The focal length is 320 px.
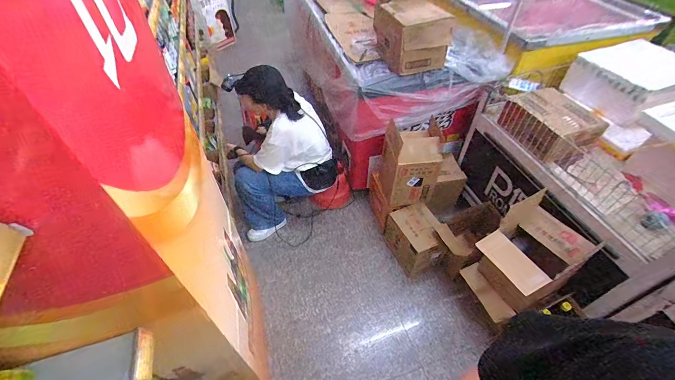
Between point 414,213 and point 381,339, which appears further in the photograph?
point 414,213

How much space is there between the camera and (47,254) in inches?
21.16

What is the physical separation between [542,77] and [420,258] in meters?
1.051

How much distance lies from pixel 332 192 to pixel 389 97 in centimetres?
58.5

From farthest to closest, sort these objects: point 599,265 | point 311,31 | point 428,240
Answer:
point 311,31 → point 428,240 → point 599,265

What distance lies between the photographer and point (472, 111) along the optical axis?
1606 millimetres

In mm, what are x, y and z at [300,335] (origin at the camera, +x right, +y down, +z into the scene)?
(-171, 675, 1468)

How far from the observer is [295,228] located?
185.3 centimetres

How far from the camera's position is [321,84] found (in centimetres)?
210.0

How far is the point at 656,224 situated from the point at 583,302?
1.301 feet

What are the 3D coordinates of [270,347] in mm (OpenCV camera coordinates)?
(-305, 716, 1436)

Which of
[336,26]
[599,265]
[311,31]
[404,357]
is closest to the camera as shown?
[599,265]

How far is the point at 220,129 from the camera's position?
232.8 centimetres

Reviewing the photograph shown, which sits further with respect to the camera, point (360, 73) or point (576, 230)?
point (360, 73)

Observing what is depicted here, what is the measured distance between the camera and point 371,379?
1369mm

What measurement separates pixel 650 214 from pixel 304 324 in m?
1.481

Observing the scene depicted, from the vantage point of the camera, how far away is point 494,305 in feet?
4.674

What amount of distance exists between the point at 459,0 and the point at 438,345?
6.741ft

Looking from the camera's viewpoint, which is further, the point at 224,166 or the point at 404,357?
the point at 224,166

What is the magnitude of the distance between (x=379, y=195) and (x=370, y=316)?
0.627 meters

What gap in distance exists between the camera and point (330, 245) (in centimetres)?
181.3

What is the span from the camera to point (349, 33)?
179.3 cm

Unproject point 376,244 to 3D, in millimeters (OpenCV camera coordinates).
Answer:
(228, 315, 1841)
